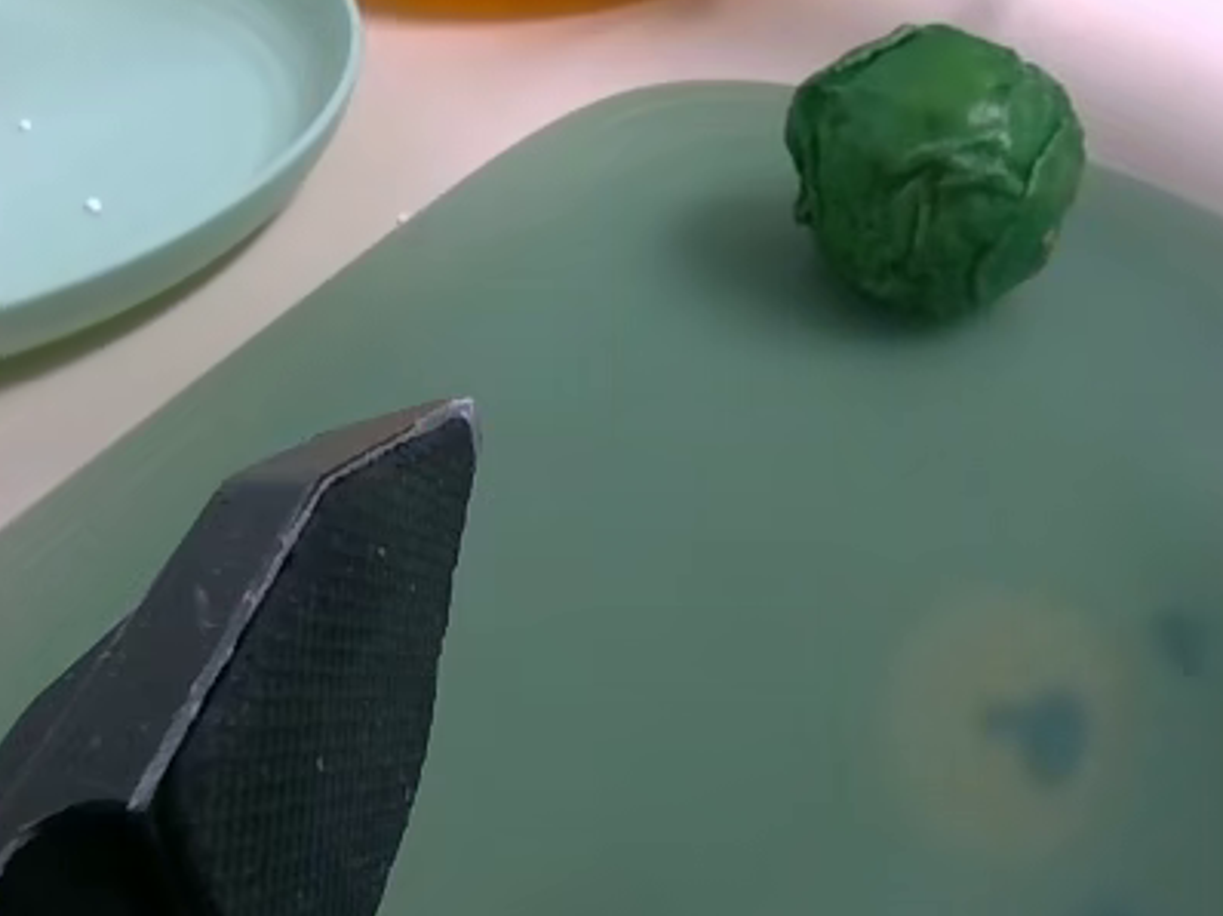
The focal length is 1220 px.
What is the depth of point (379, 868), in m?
0.077
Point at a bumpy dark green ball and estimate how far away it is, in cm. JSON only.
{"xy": [935, 146], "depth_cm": 22.3}
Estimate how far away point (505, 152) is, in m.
0.286
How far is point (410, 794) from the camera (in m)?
0.083
